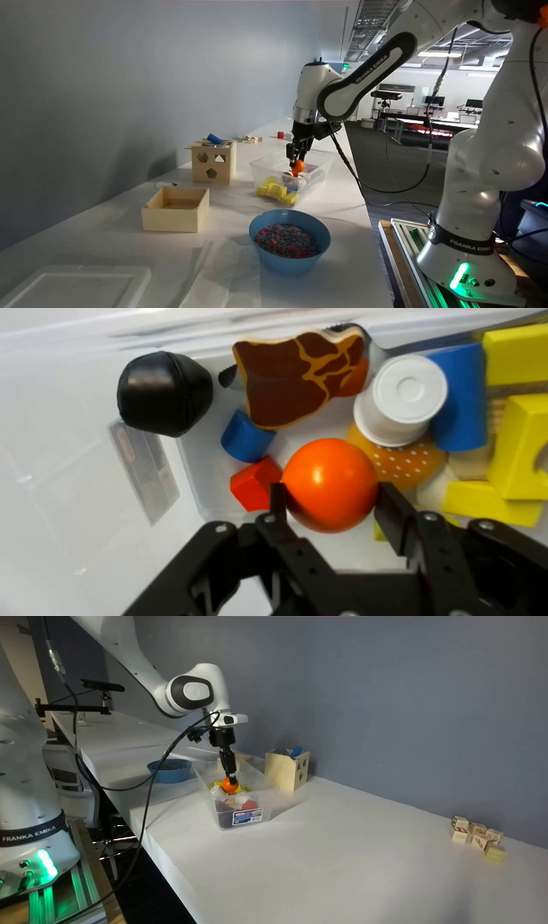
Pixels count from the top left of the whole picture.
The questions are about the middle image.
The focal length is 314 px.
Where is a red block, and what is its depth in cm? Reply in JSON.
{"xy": [252, 486], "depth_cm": 23.4}
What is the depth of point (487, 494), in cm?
22.7
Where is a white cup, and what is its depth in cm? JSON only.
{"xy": [409, 389], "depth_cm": 16.4}
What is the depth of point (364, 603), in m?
0.083
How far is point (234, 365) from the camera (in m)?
0.219
